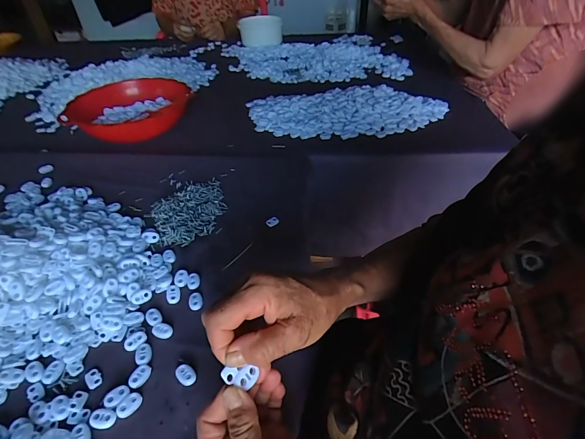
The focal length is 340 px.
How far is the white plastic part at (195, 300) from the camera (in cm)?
39.1
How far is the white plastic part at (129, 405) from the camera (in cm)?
31.1
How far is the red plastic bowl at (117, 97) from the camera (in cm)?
70.9
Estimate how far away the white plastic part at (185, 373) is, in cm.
33.2
